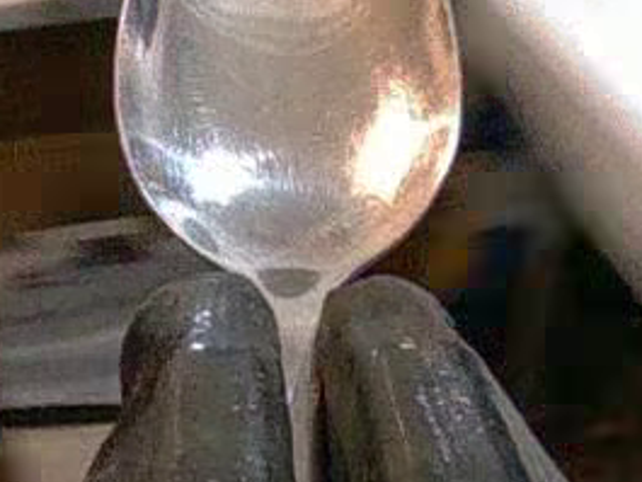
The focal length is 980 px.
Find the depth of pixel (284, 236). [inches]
About 4.6 inches.

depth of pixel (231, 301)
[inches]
About 3.6 inches.

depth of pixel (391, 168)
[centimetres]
About 11.8 centimetres.

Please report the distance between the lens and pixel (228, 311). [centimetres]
About 9.0 centimetres.

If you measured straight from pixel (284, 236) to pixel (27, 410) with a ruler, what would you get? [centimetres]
About 93.7 centimetres.

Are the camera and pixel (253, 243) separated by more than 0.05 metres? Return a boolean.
True

